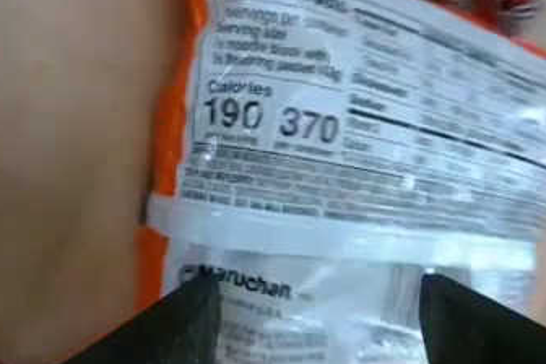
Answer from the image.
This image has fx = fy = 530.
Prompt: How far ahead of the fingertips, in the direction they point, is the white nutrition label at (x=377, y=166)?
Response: ~14mm

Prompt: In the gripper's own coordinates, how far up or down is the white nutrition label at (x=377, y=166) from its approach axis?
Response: 23mm up

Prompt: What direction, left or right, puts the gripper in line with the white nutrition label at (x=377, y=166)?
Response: right

